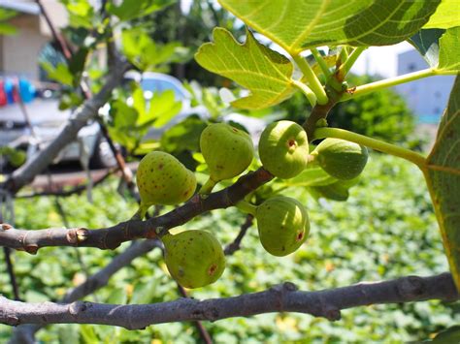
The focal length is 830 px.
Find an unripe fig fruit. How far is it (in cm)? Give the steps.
Position in the image: (194, 258)
Endpoints: (161, 238), (220, 274)
Size in the image = sqrt((220 - 161)^2 + (274 - 238)^2) = 69 px
True size ≈ 4.9 cm
Depth = focal length * true size / size in the image = 830 * 4.9 / 69 = 58.9 cm
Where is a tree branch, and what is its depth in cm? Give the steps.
Position in the image: (66, 133)
Endpoints: (11, 192), (128, 64)
Size in the image = sqrt((128 - 11)^2 + (192 - 64)^2) = 173 px
True size ≈ 21.7 cm
Depth = focal length * true size / size in the image = 830 * 21.7 / 173 = 104.1 cm
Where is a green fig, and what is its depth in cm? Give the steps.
Position in the image: (225, 150)
Endpoints: (216, 123), (233, 176)
Size in the image = sqrt((233 - 216)^2 + (176 - 123)^2) = 56 px
True size ≈ 4.0 cm
Depth = focal length * true size / size in the image = 830 * 4.0 / 56 = 59.3 cm
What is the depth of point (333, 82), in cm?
59.0
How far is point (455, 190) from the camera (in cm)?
53.3
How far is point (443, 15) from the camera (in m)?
0.57
